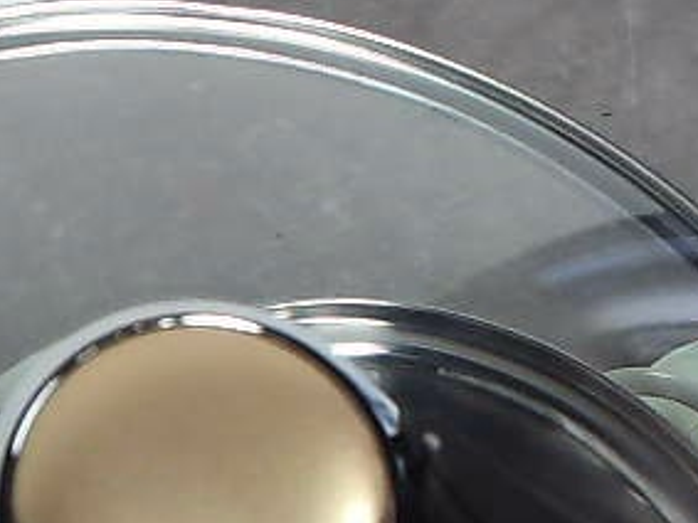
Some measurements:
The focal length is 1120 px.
<question>Quick one: the spot at pixel [129, 242] or the spot at pixel [381, 489], which is farther out from the camera?</question>
<answer>the spot at pixel [129, 242]</answer>
<question>quick q: the spot at pixel [644, 230] farther from cam than the spot at pixel [694, 75]? Answer yes or no.</question>
<answer>no</answer>
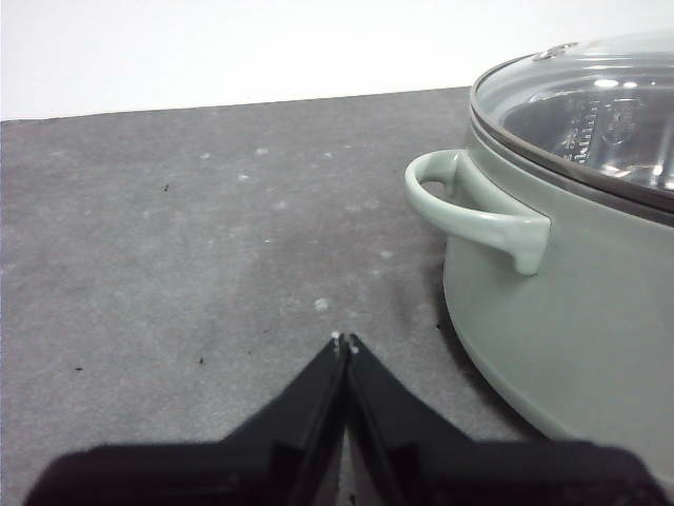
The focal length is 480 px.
<question>Quick one: the spot at pixel [161, 299] or the spot at pixel [116, 130], which is farther out from the camera?</question>
<answer>the spot at pixel [116, 130]</answer>
<question>quick q: the spot at pixel [21, 249] farther from cam than the spot at pixel [224, 49]? Answer yes or no.</question>
<answer>no</answer>
